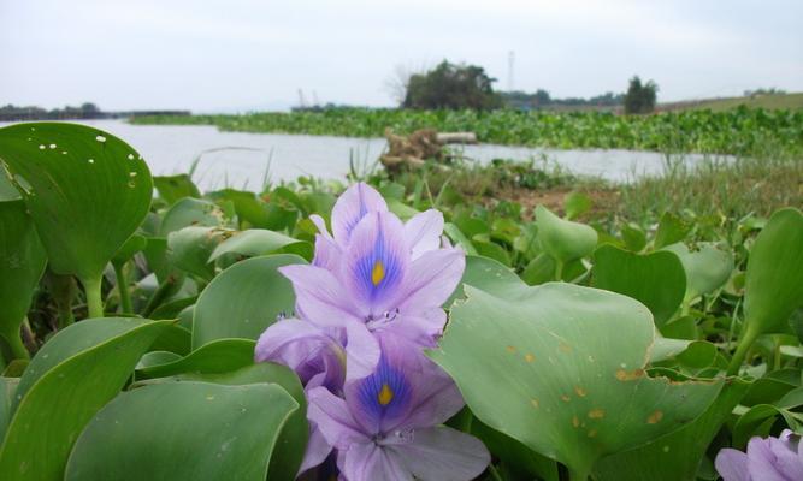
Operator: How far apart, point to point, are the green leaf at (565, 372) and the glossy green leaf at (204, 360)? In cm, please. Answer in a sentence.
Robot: The straight-line distance between the green leaf at (565, 372) and the glossy green leaf at (204, 360) is 16.3 cm.
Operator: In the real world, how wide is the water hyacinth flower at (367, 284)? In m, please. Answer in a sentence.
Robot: In reality, the water hyacinth flower at (367, 284) is 0.102 m wide.
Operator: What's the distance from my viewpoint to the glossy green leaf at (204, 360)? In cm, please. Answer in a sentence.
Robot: From where the picture was taken, the glossy green leaf at (204, 360) is about 49.2 cm away.
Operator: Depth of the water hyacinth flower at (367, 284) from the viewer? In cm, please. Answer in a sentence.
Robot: The water hyacinth flower at (367, 284) sits 47.8 cm from the camera.
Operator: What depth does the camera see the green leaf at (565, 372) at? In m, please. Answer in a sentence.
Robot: The camera is separated from the green leaf at (565, 372) by 0.464 m.
